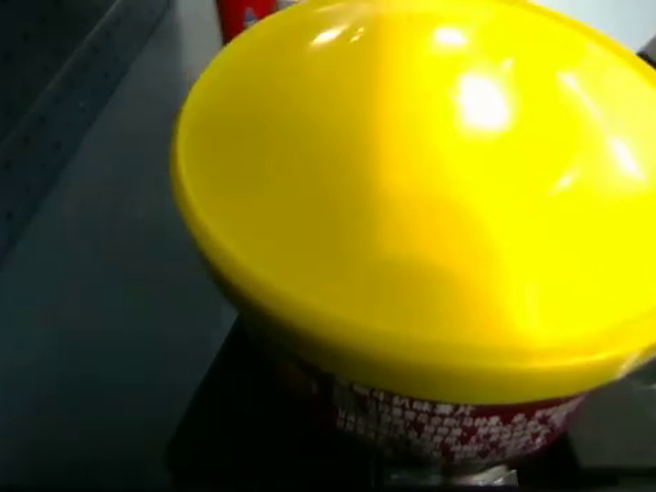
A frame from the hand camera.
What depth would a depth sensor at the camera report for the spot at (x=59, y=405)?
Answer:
~26.0 centimeters
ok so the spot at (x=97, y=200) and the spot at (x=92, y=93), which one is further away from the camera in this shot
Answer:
the spot at (x=92, y=93)
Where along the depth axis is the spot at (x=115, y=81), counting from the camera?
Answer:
~46.8 centimeters
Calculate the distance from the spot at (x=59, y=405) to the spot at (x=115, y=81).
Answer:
~33.4 centimeters
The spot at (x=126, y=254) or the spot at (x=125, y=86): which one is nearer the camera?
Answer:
the spot at (x=126, y=254)
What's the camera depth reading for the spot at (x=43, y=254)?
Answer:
~33.2 centimeters
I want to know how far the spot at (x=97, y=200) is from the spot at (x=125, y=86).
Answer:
~16.8 centimeters
